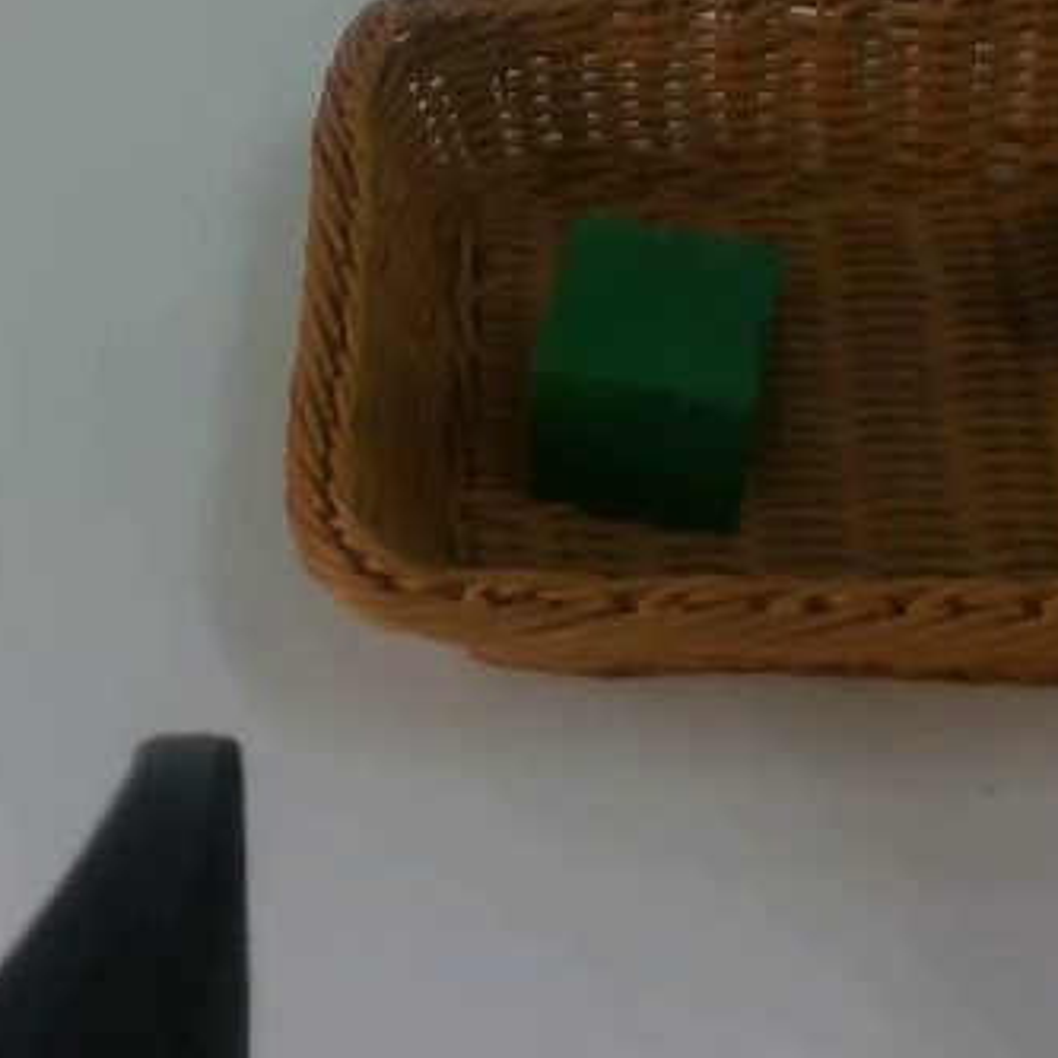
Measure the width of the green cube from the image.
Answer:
Around 0.048 meters
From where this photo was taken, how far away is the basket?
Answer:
Around 0.449 meters
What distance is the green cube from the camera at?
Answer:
Around 0.418 meters
